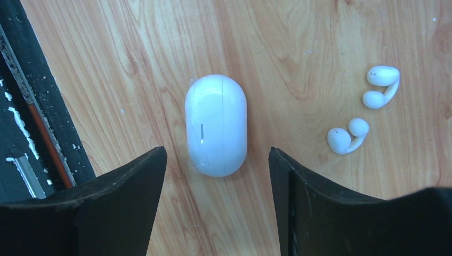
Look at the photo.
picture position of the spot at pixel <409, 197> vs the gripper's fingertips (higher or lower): lower
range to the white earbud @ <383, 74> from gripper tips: 11.8 cm
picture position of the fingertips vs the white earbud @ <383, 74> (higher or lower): lower
